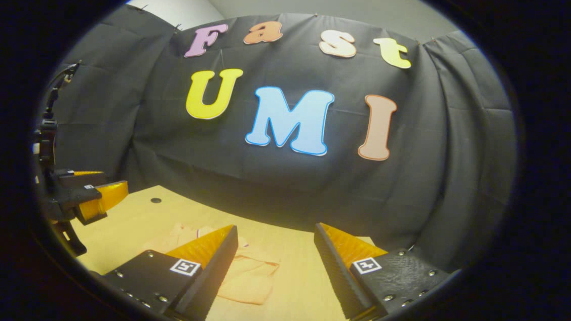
1. Taking 400 mm as the threshold, is pixel (x=265, y=52) beyond it from the camera?
A. Yes
B. No
A
2. Compare pixel (x=258, y=248) with pixel (x=315, y=111): which one is closer to the camera?
A. pixel (x=315, y=111)
B. pixel (x=258, y=248)
B
3. Tell me the distance between the camera and pixel (x=339, y=215).
A. 2656 mm
B. 5555 mm
C. 607 mm
D. 1270 mm
C
4. Looking at this photo, what's the depth of pixel (x=154, y=137)?
A. 371 mm
B. 674 mm
B
5. I wonder if pixel (x=153, y=243) is further away from the camera than pixel (x=350, y=63).
A. Yes
B. No
B
